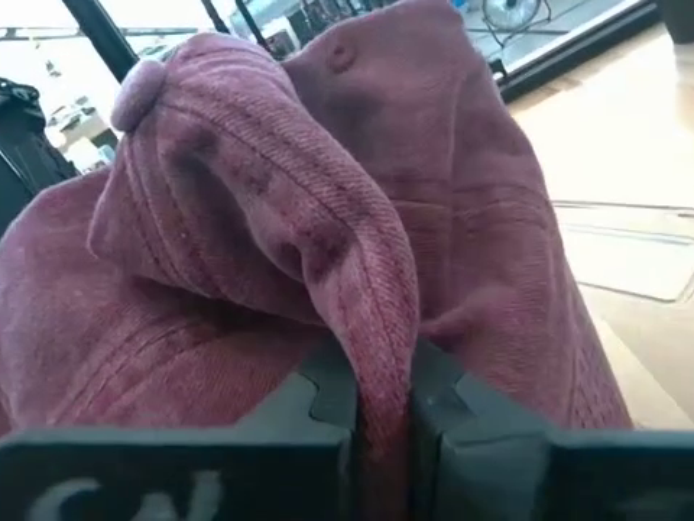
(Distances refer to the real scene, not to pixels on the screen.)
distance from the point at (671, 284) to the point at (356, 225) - 249 millimetres.
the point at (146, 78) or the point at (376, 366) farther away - The point at (146, 78).
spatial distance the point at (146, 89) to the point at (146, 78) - 2 millimetres.
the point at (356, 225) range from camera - 85 millimetres.
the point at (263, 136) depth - 90 millimetres.
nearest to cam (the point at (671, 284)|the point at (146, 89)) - The point at (146, 89).
